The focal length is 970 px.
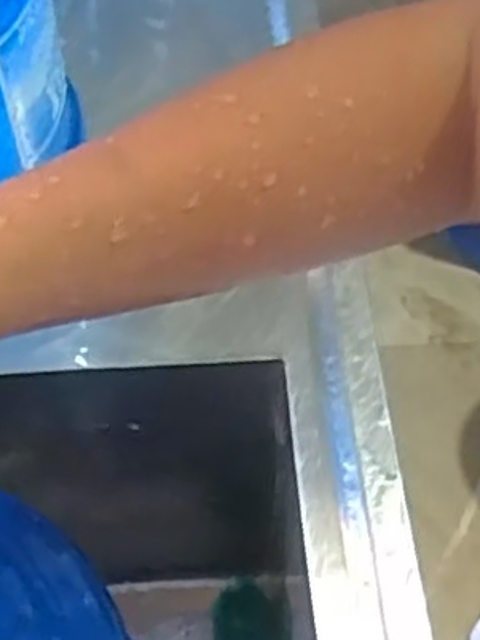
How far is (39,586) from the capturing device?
18.07 inches

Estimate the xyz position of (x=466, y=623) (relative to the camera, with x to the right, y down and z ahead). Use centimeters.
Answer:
(32.9, 43.9, 136.9)

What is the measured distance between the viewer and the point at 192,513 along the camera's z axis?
87.1cm

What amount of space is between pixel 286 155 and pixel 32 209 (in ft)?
0.278

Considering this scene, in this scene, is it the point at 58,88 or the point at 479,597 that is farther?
the point at 479,597

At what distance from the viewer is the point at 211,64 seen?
822 millimetres

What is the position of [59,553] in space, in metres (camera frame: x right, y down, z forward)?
(-0.090, 0.116, 0.473)

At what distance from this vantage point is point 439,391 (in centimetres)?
167.2

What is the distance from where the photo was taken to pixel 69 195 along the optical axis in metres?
0.303

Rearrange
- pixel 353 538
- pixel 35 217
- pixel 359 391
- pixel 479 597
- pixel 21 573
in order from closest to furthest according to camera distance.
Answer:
pixel 35 217, pixel 21 573, pixel 353 538, pixel 359 391, pixel 479 597

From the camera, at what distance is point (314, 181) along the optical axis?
0.327 metres

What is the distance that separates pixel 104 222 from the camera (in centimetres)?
30.3

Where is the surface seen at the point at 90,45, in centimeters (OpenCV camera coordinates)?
(-18.8, -34.0, 126.0)

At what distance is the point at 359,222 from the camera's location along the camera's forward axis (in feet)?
1.132

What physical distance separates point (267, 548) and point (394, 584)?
357 millimetres

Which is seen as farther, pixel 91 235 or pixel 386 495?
pixel 386 495

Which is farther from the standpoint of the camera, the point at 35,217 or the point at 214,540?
the point at 214,540

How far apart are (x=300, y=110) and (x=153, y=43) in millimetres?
932

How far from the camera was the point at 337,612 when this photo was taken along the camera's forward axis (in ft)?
1.710

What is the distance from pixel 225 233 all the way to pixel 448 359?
1.416m

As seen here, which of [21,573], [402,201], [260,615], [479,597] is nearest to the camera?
[402,201]

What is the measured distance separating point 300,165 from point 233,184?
0.080ft

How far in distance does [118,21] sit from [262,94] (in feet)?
3.084
